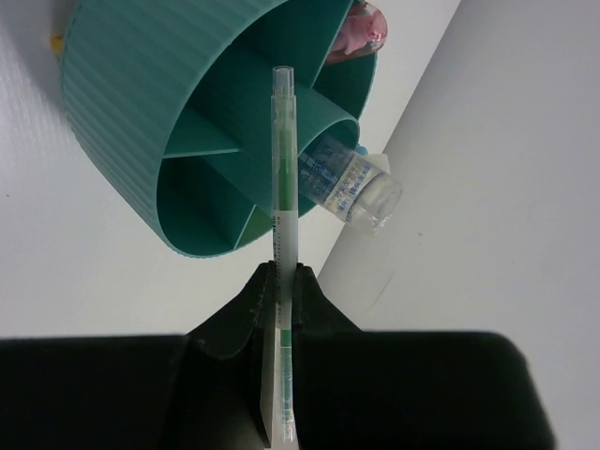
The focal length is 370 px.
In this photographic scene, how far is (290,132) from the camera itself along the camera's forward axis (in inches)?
4.98

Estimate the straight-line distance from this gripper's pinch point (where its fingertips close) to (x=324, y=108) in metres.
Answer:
0.071

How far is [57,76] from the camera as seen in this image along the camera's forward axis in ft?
0.571

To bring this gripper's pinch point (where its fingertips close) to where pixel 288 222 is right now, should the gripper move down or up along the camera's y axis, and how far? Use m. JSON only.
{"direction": "up", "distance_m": 0.020}

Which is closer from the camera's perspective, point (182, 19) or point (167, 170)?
point (182, 19)

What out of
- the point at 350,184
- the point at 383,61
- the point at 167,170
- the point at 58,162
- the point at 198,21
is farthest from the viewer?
the point at 383,61

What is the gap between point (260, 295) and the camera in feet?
0.344

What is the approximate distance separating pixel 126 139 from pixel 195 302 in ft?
1.157

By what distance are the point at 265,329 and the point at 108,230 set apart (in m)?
0.219

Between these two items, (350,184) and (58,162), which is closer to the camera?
(350,184)

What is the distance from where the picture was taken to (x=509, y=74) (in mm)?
534

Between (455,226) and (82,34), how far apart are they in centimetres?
67.7

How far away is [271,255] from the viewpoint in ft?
1.801

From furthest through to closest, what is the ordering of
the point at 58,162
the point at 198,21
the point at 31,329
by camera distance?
the point at 31,329, the point at 58,162, the point at 198,21

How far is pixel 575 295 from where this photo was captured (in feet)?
2.012

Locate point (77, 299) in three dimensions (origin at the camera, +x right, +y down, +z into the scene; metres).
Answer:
(-0.178, 0.058, 0.286)

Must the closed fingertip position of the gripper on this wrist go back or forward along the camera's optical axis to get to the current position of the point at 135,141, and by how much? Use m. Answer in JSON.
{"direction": "back", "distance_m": 0.019}

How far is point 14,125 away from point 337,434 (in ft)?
0.694

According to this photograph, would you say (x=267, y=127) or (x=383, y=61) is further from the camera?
(x=383, y=61)

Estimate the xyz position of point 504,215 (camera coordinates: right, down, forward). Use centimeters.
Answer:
(34.8, -1.8, 63.0)

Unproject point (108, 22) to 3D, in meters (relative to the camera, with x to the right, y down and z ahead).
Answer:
(-0.072, -0.075, 0.133)

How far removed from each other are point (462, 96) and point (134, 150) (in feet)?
1.917

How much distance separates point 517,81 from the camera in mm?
532

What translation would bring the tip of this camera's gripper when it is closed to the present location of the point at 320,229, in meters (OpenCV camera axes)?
(0.037, -0.012, 0.524)

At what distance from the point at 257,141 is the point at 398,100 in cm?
44.4

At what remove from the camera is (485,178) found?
62.3 centimetres

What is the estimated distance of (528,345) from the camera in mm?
711
